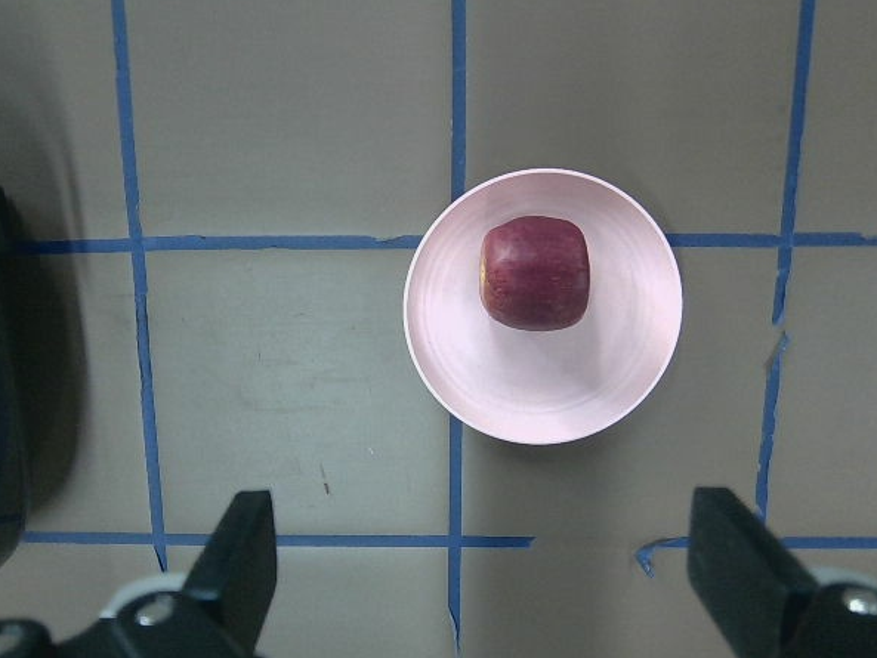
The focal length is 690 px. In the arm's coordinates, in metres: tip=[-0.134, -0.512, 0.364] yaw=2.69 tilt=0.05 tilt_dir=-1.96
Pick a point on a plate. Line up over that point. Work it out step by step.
Plate: pixel (525, 386)
Going straight down, the gripper lands at: (459, 316)
Offset right in the picture: about 0.049 m
Offset up in the picture: about -0.054 m
Picture right, in the arm's axes = (cos(yaw), sin(yaw)) = (cos(2.69), sin(2.69)) = (-0.900, 0.436)
Picture up, in the arm's axes = (-sin(yaw), cos(yaw)) = (-0.436, -0.900)
Move = offset right * picture right + offset up * picture up = 0.049 * (-0.900, 0.436) + (-0.054) * (-0.436, -0.900) = (-0.021, 0.070) m
Target = tip + move = (-0.134, -0.512) + (-0.021, 0.070) = (-0.155, -0.442) m
Distance to move = sqrt((-0.021)^2 + 0.070^2) = 0.073 m
Lined up already (within 0.02 m)? 0.073 >= 0.02, so no
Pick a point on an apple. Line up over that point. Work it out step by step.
Apple: pixel (534, 259)
Going straight down, the gripper lands at: (459, 316)
Offset right in the picture: about 0.046 m
Offset up in the picture: about 0.045 m
Picture right, in the arm's axes = (cos(yaw), sin(yaw)) = (cos(2.69), sin(2.69)) = (-0.900, 0.436)
Picture up, in the arm's axes = (-sin(yaw), cos(yaw)) = (-0.436, -0.900)
Move = offset right * picture right + offset up * picture up = 0.046 * (-0.900, 0.436) + 0.045 * (-0.436, -0.900) = (-0.061, -0.020) m
Target = tip + move = (-0.134, -0.512) + (-0.061, -0.020) = (-0.195, -0.532) m
Distance to move = sqrt((-0.061)^2 + (-0.020)^2) = 0.064 m
Lined up already (within 0.02 m)? 0.064 >= 0.02, so no
